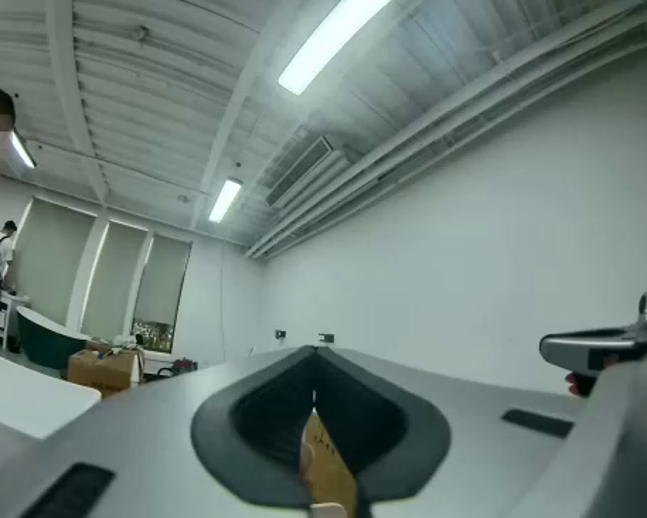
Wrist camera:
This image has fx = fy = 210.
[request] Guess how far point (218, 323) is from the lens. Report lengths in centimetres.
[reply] 348.0 centimetres.
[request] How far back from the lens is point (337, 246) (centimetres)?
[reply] 256.2 centimetres.
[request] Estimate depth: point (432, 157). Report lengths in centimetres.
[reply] 170.0 centimetres.
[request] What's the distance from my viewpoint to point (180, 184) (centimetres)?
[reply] 247.6 centimetres.
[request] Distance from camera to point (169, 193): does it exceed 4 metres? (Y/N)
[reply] N.
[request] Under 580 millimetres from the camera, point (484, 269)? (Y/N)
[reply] N.
